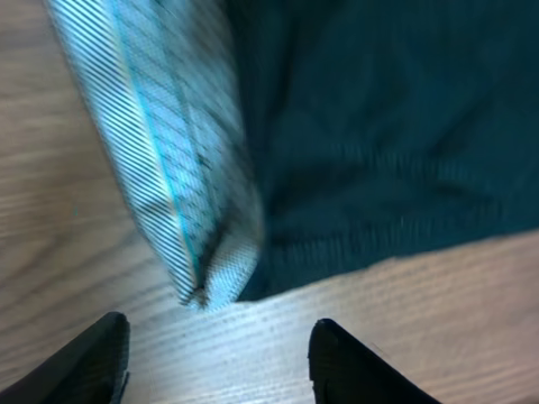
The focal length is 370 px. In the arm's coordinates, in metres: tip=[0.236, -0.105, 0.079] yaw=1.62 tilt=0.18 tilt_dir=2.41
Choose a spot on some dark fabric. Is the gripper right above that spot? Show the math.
Dark fabric: pixel (412, 95)
Spot straight below the gripper: (199, 221)
Offset right in the image: about 0.102 m
Offset up in the image: about 0.055 m
Image right, in the arm's axes = (cos(yaw), sin(yaw)) = (cos(1.62), sin(1.62)) = (-0.049, 0.999)
Image up, in the arm's axes = (-sin(yaw), cos(yaw)) = (-0.999, -0.049)
Move = offset right * image right + offset up * image up = 0.102 * (-0.049, 0.999) + 0.055 * (-0.999, -0.049) = (-0.060, 0.099) m
Goal = tip + move = (0.236, -0.105) + (-0.060, 0.099) = (0.176, -0.006) m
Distance to move = sqrt((-0.060)^2 + 0.099^2) = 0.116 m
Lined up (within 0.02 m)? 0.116 >= 0.02, so no
